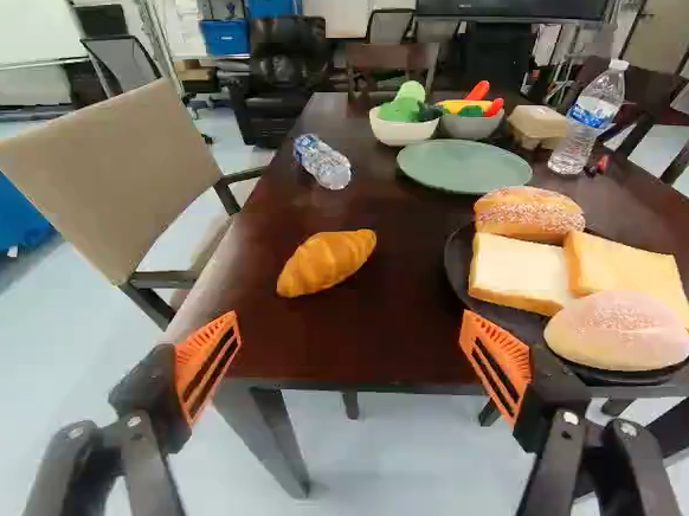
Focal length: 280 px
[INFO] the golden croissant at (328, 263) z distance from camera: 12 inches.
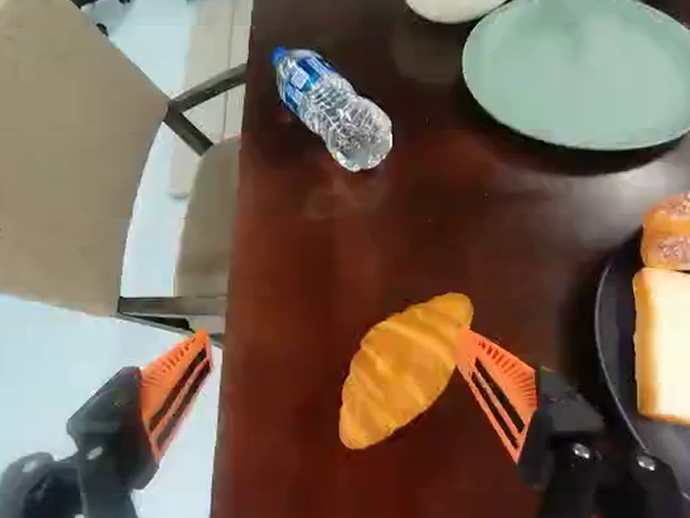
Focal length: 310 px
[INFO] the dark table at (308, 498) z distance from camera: 9 inches.
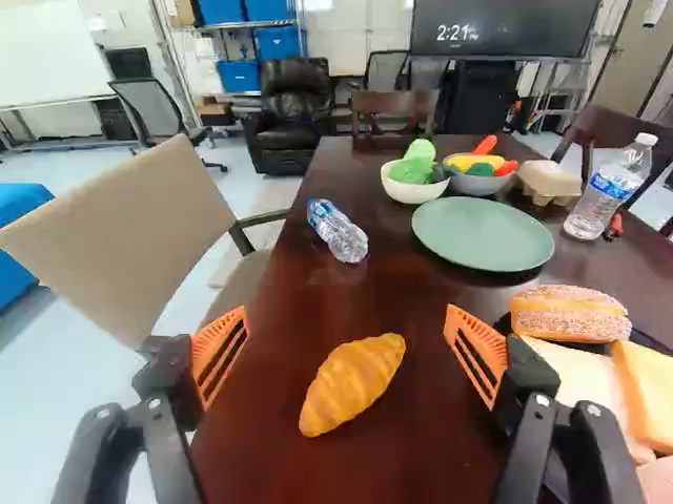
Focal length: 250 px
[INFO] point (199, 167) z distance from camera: 25 inches.
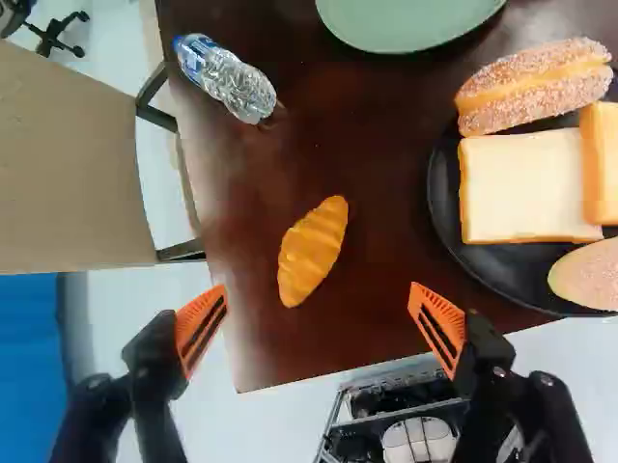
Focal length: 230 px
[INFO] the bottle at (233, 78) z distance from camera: 11 inches.
